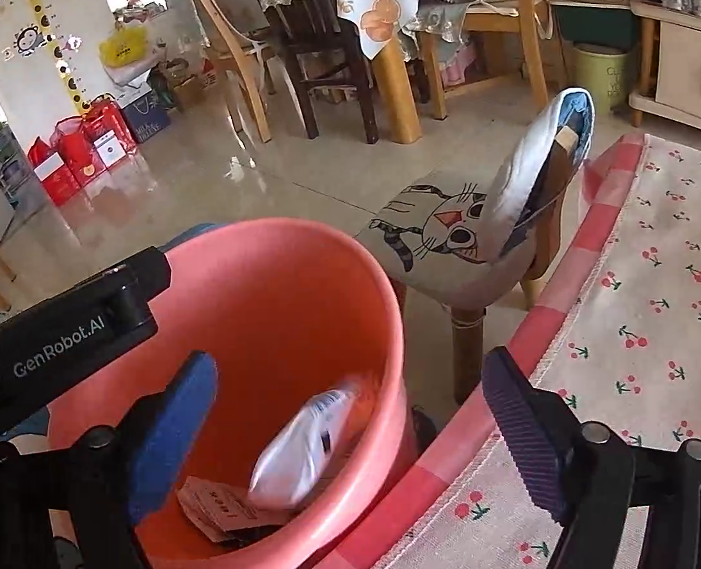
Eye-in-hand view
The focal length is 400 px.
1. For the surface at x=86, y=117 and the surface at x=400, y=68, how much farther from the camera is the first? I need it in m.
That's about 1.06 metres.
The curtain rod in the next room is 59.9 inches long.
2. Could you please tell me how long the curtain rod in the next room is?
59.9 inches
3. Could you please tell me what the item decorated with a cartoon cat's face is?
It is a padded cover on a small wooden chair.
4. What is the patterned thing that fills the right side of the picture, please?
It is a tablecloth printed with cherries.
5. Determine the additional camera distance of the surface at x=365, y=213 over the pink bin at pixel x=383, y=314. I need it in m.
I'd say 0.95 metres.
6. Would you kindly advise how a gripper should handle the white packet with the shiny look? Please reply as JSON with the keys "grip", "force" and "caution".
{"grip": "pinch the packet across its narrower side", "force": "light", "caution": "avoid knocking the container's rim when reaching in"}
